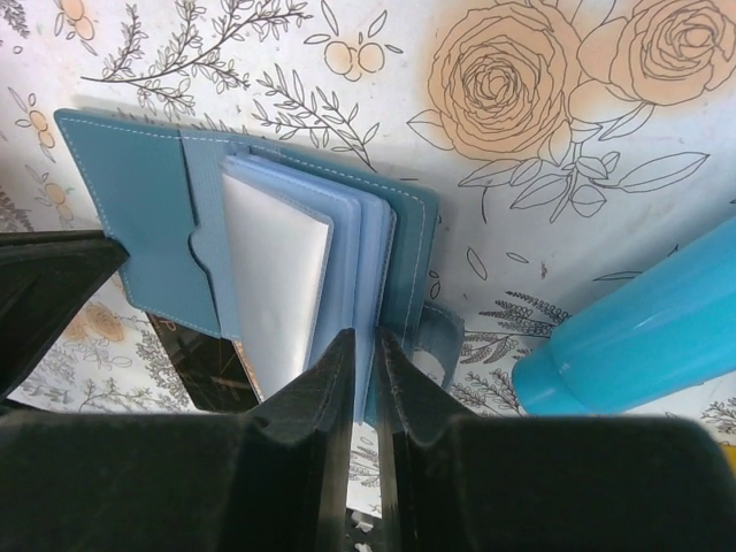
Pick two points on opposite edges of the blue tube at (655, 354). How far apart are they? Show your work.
True size ~ 3.0 cm
Edges: (616, 291), (677, 390)
Apparent size = sqrt((677 - 616)**2 + (390 - 291)**2) = 116 px
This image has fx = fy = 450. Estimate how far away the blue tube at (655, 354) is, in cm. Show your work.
Depth = focal length * true size / apparent size = 450 * 3.0 / 116 = 11.6 cm
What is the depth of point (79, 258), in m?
0.200
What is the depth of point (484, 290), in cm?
15.8
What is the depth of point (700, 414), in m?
0.151
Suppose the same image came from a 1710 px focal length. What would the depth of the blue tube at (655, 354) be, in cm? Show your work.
Depth = focal length * true size / apparent size = 1710 * 3.0 / 116 = 44.2 cm
